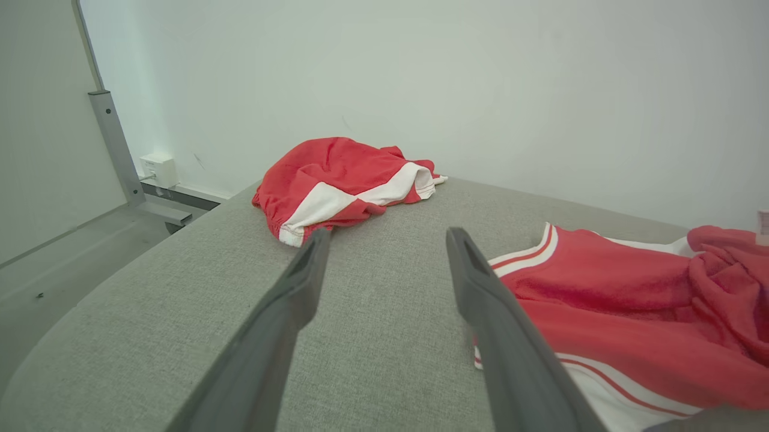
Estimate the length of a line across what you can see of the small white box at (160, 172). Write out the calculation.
Actual size ~ 10.5 cm
Edge pixels: (155, 153), (164, 188)
Apparent size = sqrt((164 - 155)**2 + (188 - 153)**2) = 36 px
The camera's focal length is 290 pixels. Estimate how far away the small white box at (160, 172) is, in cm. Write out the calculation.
Depth = focal length * actual size / apparent size = 290 * 10.5 / 36 = 84.6 cm
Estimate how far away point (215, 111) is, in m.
0.759
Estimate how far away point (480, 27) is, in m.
0.541
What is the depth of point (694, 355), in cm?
16.0
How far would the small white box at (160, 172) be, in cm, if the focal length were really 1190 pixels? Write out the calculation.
Depth = focal length * actual size / apparent size = 1190 * 10.5 / 36 = 347.1 cm
